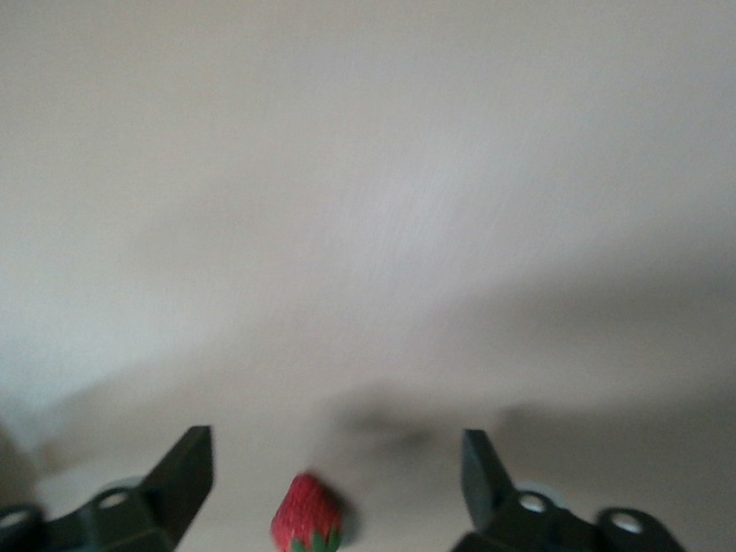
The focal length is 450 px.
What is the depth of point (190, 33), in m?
0.231
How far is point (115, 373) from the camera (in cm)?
26.6
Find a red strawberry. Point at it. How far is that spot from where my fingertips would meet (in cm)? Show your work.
Where the fingertips would meet: at (341, 439), depth: about 16.4 cm
Red strawberry: at (307, 522), depth: about 20.8 cm
Forward = object depth - fingertip depth = 20.8 - 16.4 = 4.4 cm
Right of the fingertips: about -1.9 cm
Down from the fingertips: about 5.5 cm
Total distance = sqrt(forward^2 + right^2 + down^2) = sqrt(4.4^2 + (-1.9)^2 + 5.5^2) = 7.3 cm
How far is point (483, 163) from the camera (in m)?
0.184
